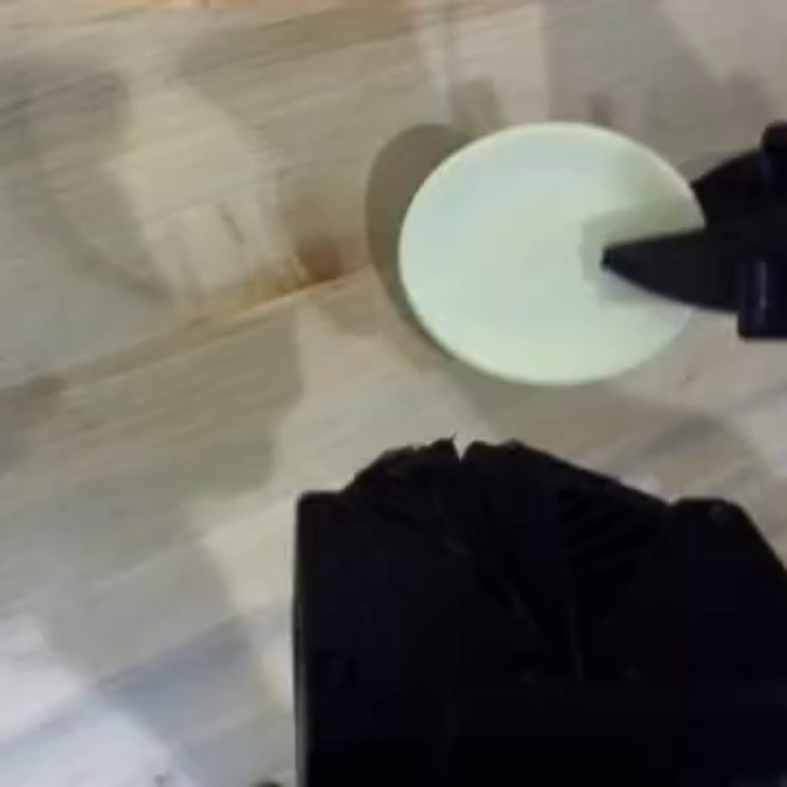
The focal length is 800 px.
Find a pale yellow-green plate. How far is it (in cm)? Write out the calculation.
Pixel: (554, 189)
Edge pixels: (551, 125), (551, 383)
Size in pixels = 383 - 125 = 258 px
Actual size ≈ 9.5 cm
Distance = focal length × actual size / size in pixels = 800 × 9.5 / 258 = 29.5 cm
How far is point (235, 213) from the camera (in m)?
0.33
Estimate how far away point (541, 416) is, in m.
0.42
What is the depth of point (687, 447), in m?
0.46
